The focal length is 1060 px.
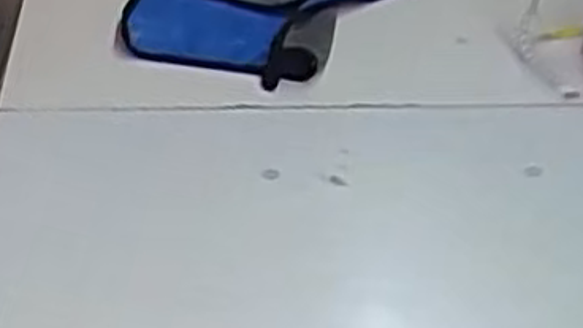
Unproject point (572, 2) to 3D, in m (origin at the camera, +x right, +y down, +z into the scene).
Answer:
(0.302, -0.174, 1.165)

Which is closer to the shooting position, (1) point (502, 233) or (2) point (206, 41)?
(1) point (502, 233)

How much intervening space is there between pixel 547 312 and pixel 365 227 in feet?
0.52

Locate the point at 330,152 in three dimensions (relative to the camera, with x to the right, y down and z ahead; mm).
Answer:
(33, -10, 925)

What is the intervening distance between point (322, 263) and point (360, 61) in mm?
349

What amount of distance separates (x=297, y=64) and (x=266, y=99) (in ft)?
0.16

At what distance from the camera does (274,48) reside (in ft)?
3.49

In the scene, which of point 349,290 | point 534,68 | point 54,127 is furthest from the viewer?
point 534,68

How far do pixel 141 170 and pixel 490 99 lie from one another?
35.7 centimetres

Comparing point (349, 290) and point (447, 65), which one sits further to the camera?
point (447, 65)

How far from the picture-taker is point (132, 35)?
107.2 cm

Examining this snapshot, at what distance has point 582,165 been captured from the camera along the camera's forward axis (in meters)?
0.95

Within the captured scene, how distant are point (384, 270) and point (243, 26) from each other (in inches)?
17.53

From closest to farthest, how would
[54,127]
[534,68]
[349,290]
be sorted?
[349,290], [54,127], [534,68]

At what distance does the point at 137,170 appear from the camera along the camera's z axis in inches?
36.98

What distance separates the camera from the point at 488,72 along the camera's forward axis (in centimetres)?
109.9

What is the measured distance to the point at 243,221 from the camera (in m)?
0.88

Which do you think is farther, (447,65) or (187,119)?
(447,65)

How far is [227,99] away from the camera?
40.14 inches

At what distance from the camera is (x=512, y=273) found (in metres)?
0.80

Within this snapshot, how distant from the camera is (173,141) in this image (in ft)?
3.10

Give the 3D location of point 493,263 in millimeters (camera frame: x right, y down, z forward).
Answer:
(151, 75, 813)

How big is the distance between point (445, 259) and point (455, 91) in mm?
288
